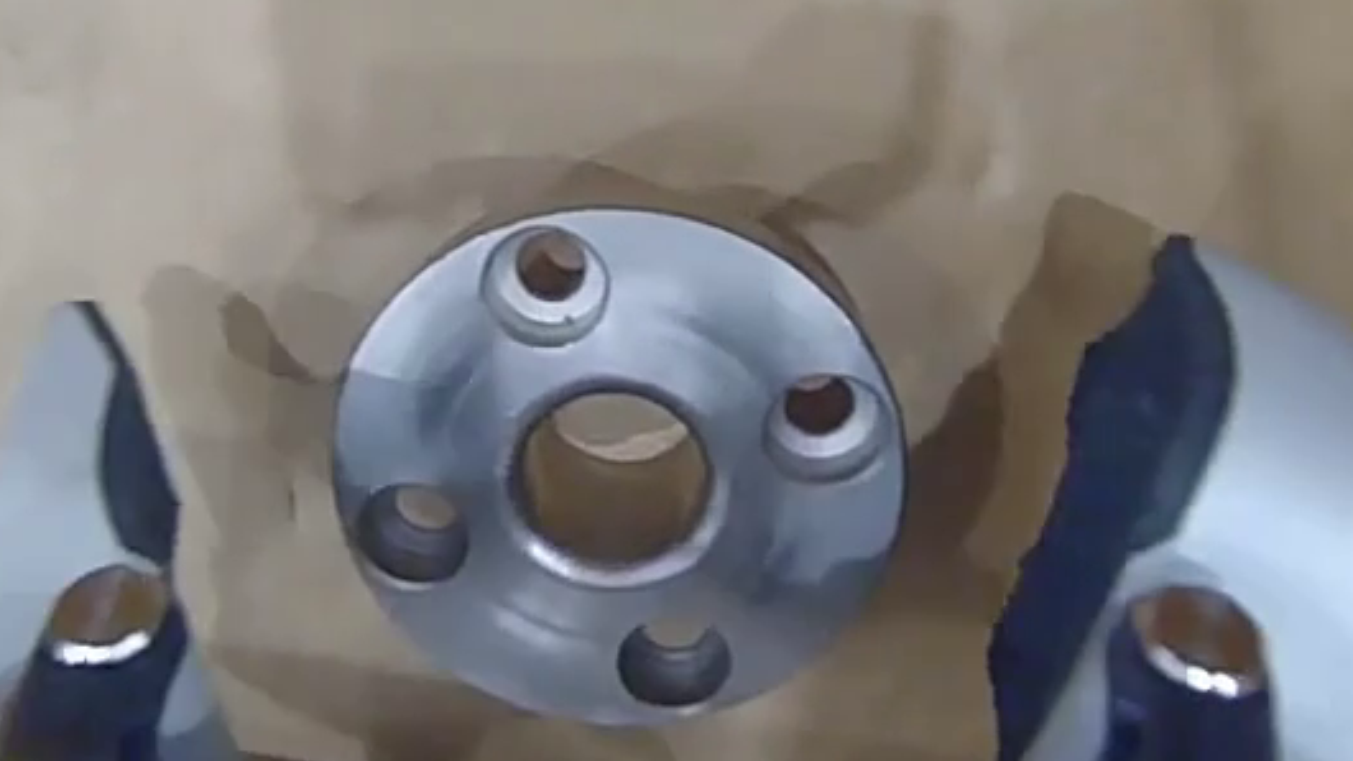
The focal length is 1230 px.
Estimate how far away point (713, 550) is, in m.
0.11
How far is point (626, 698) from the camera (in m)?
0.12
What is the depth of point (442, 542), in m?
0.12
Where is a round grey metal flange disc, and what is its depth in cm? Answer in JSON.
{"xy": [562, 570], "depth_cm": 11.4}
